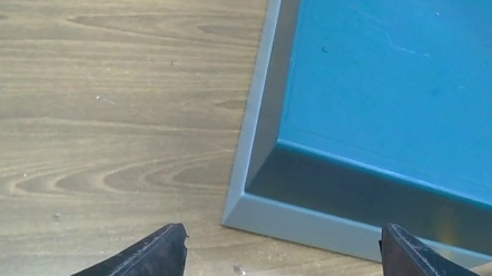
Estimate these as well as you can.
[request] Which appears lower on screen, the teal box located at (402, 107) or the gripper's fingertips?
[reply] The gripper's fingertips
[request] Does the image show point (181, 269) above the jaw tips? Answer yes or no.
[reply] No
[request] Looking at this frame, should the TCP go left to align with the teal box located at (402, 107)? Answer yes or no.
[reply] No
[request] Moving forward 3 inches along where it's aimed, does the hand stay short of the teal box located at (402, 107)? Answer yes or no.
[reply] Yes
